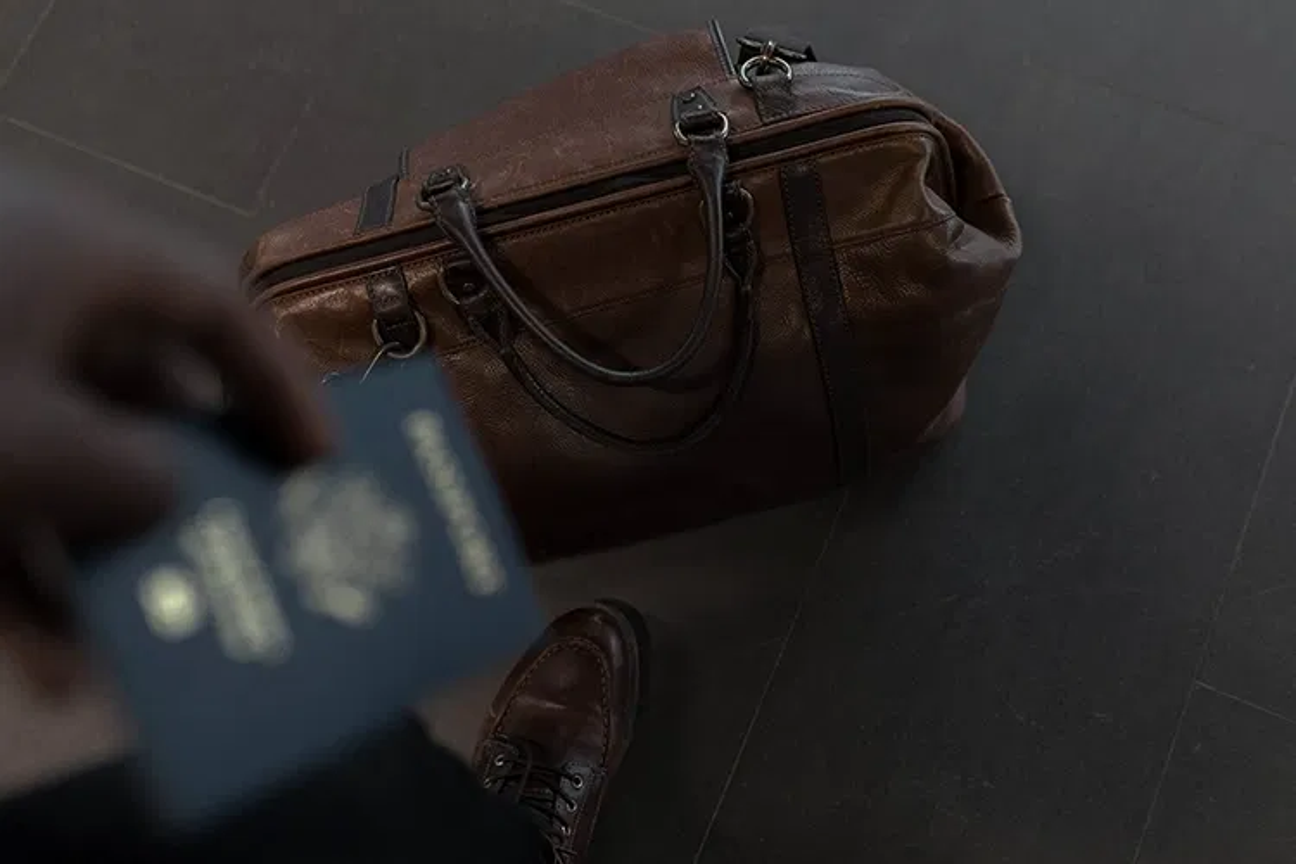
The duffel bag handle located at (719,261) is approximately 17.9 cm in width.
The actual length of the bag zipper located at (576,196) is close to 42.8 cm.
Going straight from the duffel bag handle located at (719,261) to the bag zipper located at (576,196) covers 11.0 cm.
